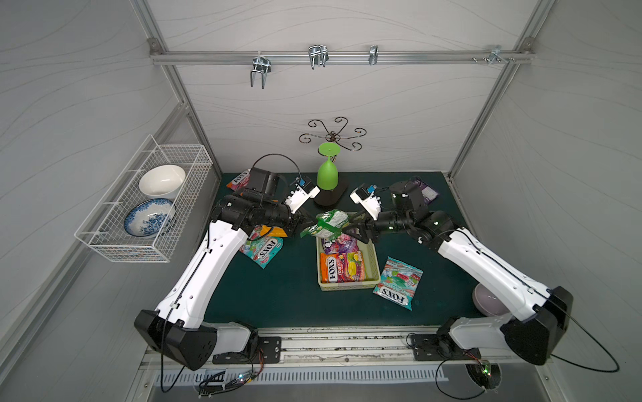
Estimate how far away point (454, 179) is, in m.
1.30
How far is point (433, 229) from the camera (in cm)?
51.8
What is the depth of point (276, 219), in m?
0.58
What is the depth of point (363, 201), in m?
0.62
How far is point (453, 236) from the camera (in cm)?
50.8
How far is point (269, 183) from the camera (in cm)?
55.8
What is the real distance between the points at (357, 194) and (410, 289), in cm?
45.6
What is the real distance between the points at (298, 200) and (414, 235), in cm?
28.7
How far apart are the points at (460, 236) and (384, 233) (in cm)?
17.9
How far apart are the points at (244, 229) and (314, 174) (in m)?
0.50
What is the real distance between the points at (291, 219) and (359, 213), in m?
0.20
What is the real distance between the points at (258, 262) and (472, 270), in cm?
70.9
